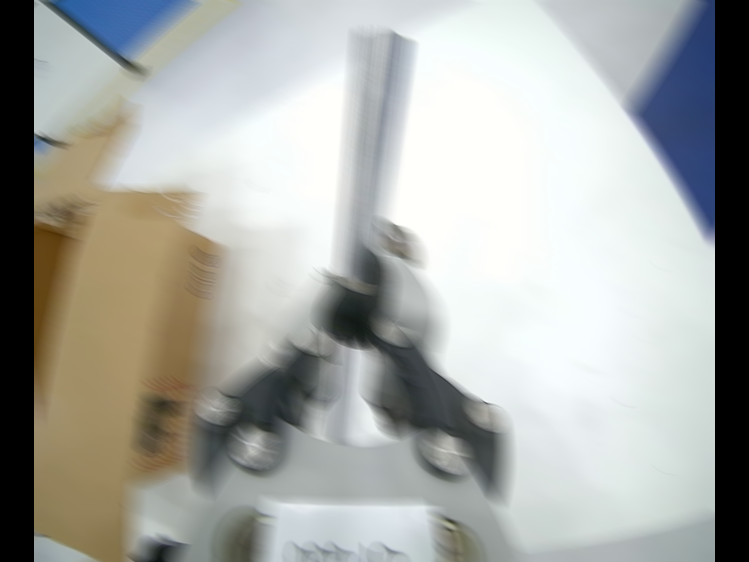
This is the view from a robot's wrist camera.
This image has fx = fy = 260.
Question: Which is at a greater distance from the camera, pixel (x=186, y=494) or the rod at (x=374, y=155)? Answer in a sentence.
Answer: Out of pixel (x=186, y=494) and the rod at (x=374, y=155), the one further from the camera is pixel (x=186, y=494).

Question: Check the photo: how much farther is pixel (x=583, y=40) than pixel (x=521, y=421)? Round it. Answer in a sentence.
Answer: Subtracting the depth of pixel (x=521, y=421) from that of pixel (x=583, y=40) gives 67 centimeters.

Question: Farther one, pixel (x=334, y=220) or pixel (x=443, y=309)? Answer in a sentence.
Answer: Of pixel (x=334, y=220) and pixel (x=443, y=309), the one sitting further away is pixel (x=334, y=220).

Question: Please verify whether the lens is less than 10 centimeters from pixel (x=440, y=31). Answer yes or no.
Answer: no

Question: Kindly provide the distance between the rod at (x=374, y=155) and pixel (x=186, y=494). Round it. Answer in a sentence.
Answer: From the rod at (x=374, y=155) to pixel (x=186, y=494) it is 45 centimeters.

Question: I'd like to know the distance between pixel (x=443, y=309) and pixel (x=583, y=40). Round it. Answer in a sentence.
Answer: The real-world distance between pixel (x=443, y=309) and pixel (x=583, y=40) is approximately 134 centimeters.

